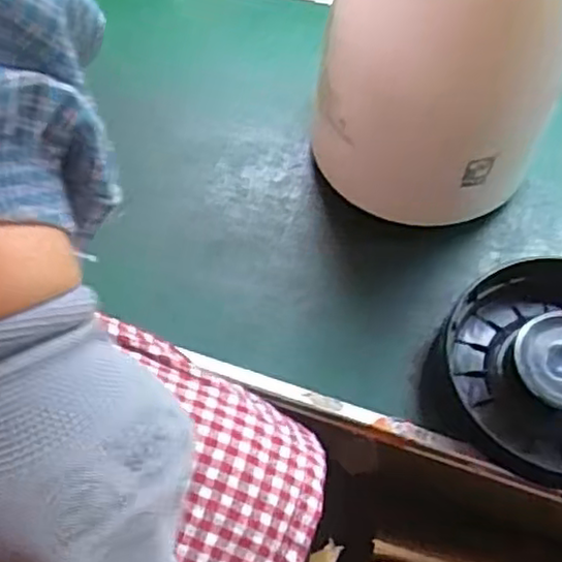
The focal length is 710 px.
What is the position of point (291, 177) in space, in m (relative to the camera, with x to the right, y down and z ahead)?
(0.007, -0.071, 0.516)

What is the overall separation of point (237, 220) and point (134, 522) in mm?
327

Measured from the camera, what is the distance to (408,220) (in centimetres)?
48.2

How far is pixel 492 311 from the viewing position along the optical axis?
0.456 meters

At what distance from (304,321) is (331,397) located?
0.190 feet

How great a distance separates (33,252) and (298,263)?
0.288 metres

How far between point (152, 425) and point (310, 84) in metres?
0.395

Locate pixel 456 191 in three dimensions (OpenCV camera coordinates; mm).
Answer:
(106, -52, 454)

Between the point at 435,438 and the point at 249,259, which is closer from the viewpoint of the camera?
the point at 435,438

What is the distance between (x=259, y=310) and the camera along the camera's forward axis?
1.511 ft

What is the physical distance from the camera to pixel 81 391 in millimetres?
206

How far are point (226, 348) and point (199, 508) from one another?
13.6 cm

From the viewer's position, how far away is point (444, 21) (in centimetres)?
39.4

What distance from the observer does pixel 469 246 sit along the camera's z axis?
19.37 inches

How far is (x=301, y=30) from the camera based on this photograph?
1.945 feet

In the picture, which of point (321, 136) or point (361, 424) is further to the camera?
point (321, 136)

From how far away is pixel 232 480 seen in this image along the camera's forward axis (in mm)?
336

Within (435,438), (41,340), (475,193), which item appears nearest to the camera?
(41,340)

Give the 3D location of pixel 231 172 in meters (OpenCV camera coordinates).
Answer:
(-0.036, -0.076, 0.522)

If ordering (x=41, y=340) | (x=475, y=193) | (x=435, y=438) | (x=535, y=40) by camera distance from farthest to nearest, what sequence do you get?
(x=475, y=193) → (x=435, y=438) → (x=535, y=40) → (x=41, y=340)

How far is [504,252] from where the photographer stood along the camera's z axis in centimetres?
48.7

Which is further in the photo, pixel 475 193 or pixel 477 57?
pixel 475 193

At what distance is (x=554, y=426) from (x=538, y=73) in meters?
0.188
